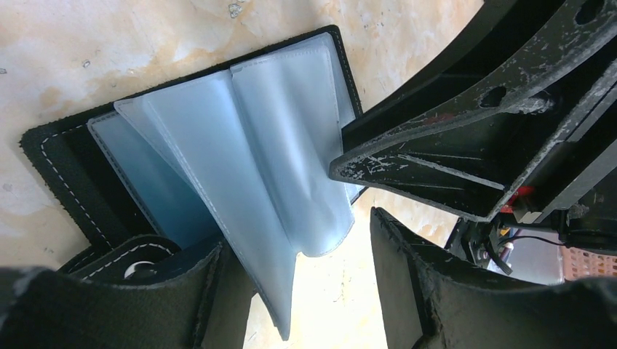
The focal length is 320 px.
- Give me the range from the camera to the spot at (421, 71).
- 14.7 cm or so.
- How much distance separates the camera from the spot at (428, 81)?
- 14.0 cm, roughly.
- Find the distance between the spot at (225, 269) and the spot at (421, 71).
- I get 12.1 cm.
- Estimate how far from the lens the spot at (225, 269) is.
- About 9.2 cm.
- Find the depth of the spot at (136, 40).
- 11.7 cm, roughly.
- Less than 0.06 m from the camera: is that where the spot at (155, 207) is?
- no
